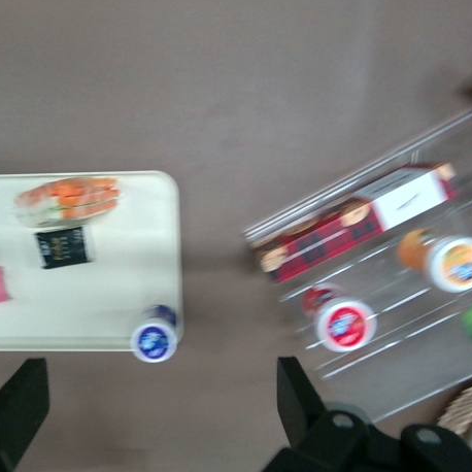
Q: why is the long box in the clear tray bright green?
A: it isn't, it's dark red and white
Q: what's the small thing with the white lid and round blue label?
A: it's a small bottle or container with a white cap.
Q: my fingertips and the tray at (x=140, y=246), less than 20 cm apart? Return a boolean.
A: false
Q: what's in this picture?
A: a robot gripper is over a grey surface with a white tray on the left and a clear ridged tray on the right, both holding small packaged items and lidded bottles.
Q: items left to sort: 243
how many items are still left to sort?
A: 243 items
